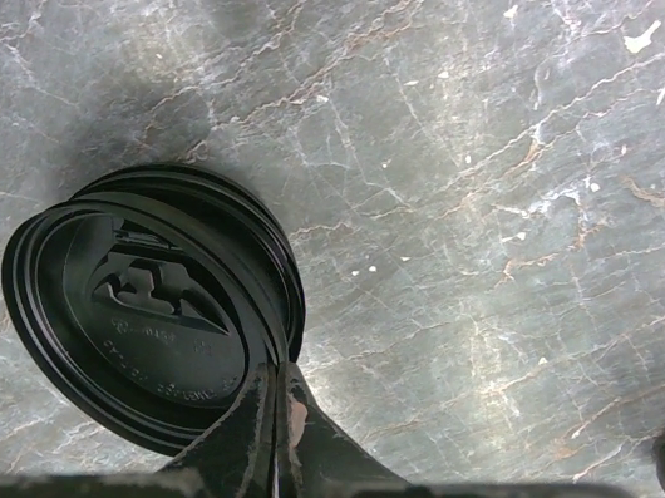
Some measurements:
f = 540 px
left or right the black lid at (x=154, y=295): Left.
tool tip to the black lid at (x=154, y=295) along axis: 3.7cm.
